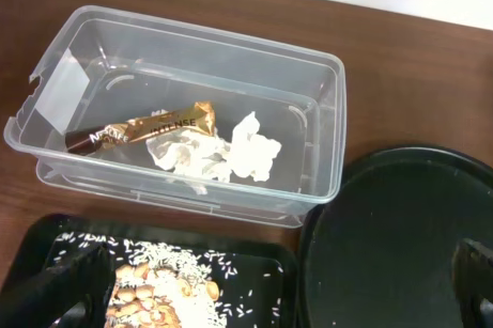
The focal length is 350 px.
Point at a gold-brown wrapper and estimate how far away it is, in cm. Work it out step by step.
Pixel: (156, 126)
Edge pixels: (66, 138), (214, 117)
Size in the image = sqrt((214 - 66)**2 + (138 - 117)**2) = 149 px
Physical size ~ 16.4 cm
Distance = focal length * physical size / size in the image = 350 * 16.4 / 149 = 38.5 cm
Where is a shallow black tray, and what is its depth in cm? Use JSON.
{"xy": [262, 263], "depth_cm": 39.2}
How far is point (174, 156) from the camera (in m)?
0.395
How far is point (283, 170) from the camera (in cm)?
45.0
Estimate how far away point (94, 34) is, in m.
0.421
